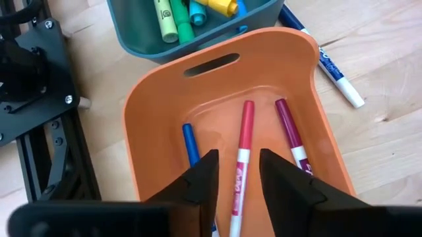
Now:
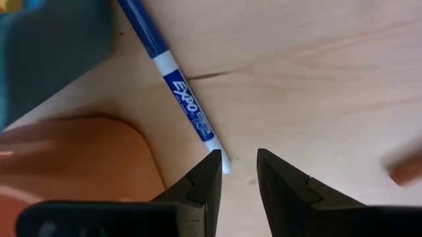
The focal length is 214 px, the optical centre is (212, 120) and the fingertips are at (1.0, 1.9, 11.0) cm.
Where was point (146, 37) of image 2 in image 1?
[294, 22]
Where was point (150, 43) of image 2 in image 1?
[295, 26]
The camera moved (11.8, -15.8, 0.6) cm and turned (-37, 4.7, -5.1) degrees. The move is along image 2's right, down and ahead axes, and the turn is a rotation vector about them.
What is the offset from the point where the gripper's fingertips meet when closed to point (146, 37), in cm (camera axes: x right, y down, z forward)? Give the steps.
In image 1: (294, 22)
Lens distortion: small
Corrected for the turn = (294, 22) rotated by (37, -4.7, 5.1) degrees = (357, -240)
Shift in y = -240 - 37 = -277 px
Pixels from centre = -240 - 120 = -360 px
Depth = (focal length × move down - pixels from centre × move ahead) / shift = (214 × (-15.8) - (-360) × 0.6) / (-277) = (-3381.2 - (-216)) / (-277) = -3165.2 / (-277) = 11.4 cm
Right of the camera = (x - centre x) × depth / focal length = (146 - 212) × 11.4 / 214 = -3.5 cm
Down from the camera = (y - centre y) × depth / focal length = (37 - 120) × 11.4 / 214 = -4.4 cm
Offset = (right, down, depth) - fingertips = (-3.5, -4.4, 11.4) - (1.0, 1.9, 11.0) = (-4.5, -6.3, 0.4) cm
Is that point where the fingertips would close? no
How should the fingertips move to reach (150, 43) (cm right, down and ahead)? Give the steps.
In image 1: (295, 26)
Lens distortion: small
Corrected for the turn = (295, 26) rotated by (37, -4.7, 5.1) degrees = (355, -227)
Shift in y = -227 - 43 = -270 px
Pixels from centre = -227 - 120 = -347 px
Depth = (focal length × move down - pixels from centre × move ahead) / shift = (214 × (-15.8) - (-347) × 0.6) / (-270) = (-3381.2 - (-208.2)) / (-270) = -3173 / (-270) = 11.8 cm
Right of the camera = (x - centre x) × depth / focal length = (150 - 212) × 11.8 / 214 = -3.4 cm
Down from the camera = (y - centre y) × depth / focal length = (43 - 120) × 11.8 / 214 = -4.2 cm
Offset = (right, down, depth) - fingertips = (-3.4, -4.2, 11.8) - (1.0, 1.9, 11.0) = (-4.4, -6.1, 0.8) cm
Is that point where the fingertips would close? no
